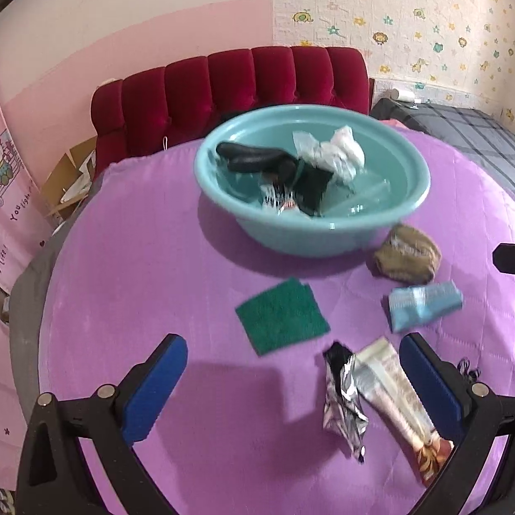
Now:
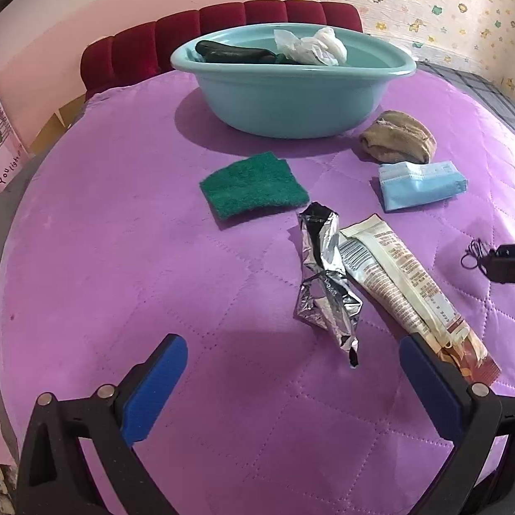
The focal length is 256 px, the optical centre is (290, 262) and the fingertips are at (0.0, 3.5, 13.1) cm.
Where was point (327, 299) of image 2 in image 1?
[344, 421]
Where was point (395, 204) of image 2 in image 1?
[400, 326]
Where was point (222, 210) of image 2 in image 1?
[261, 349]
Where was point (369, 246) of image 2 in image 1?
[376, 372]
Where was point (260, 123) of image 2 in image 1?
[285, 245]
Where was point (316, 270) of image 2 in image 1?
[336, 398]
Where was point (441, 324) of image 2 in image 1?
[426, 428]
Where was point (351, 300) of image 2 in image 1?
[361, 421]
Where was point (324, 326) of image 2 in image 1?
[340, 435]
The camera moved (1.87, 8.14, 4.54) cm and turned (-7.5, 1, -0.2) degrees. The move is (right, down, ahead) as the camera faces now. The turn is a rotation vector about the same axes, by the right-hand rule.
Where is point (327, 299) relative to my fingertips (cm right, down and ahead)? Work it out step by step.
Same point in image 1: (344, 421)
Lens distortion: too large to triangulate
Estimated depth ≈ 13.8 cm
Right of the camera = (x - centre x) · depth / focal length = (327 - 290) · 13.8 / 256 = 2.0 cm
Down from the camera = (y - centre y) · depth / focal length = (299 - 262) · 13.8 / 256 = 2.0 cm
From the fingertips = (right, down, depth) - fingertips = (2.0, 2.0, 13.8) - (0.0, 3.5, 13.1) = (2.0, -1.5, 0.7) cm
Would the fingertips close on that exact spot? maybe
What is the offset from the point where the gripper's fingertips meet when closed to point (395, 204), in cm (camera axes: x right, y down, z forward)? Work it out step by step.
Same point in image 1: (400, 326)
Lens distortion: too large to triangulate
Estimated depth ≈ 19.7 cm
Right of the camera ≈ 8.7 cm
Down from the camera ≈ -4.9 cm
From the fingertips = (right, down, depth) - fingertips = (8.7, -4.9, 19.7) - (0.0, 3.5, 13.1) = (8.7, -8.4, 6.6) cm
Would the fingertips close on that exact spot? no
